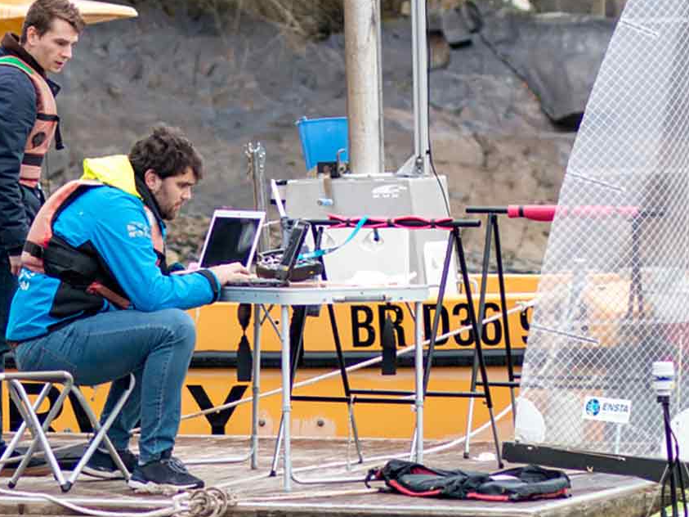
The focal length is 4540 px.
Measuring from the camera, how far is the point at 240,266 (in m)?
14.3

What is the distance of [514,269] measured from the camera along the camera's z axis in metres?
41.4

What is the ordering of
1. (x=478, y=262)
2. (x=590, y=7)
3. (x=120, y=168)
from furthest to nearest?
(x=590, y=7)
(x=478, y=262)
(x=120, y=168)

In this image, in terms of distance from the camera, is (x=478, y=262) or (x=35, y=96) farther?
(x=478, y=262)

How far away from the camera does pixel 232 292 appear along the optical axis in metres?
14.3

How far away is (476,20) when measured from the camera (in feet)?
150

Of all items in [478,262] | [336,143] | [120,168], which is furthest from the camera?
[478,262]

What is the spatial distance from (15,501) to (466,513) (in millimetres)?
1477

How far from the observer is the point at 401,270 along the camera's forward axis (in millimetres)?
18356

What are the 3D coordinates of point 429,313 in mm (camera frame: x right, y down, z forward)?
(332, 216, 17765)

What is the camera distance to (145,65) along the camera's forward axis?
43.6 meters

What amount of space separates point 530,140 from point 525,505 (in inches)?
1192

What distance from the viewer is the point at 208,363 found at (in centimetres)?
1796

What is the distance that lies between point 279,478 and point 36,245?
1572 mm

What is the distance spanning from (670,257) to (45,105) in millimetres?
2205

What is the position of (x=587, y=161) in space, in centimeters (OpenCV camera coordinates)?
(80, -32, 1503)

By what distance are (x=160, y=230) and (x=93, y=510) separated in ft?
3.18

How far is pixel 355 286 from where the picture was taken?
46.7 feet

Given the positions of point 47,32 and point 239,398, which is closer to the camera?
point 47,32

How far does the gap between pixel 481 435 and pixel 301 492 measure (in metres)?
3.13

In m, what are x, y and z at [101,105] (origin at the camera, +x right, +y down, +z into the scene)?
(-2.27, -1.43, 42.36)

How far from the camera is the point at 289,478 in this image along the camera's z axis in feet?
48.8

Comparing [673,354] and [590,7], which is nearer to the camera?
[673,354]
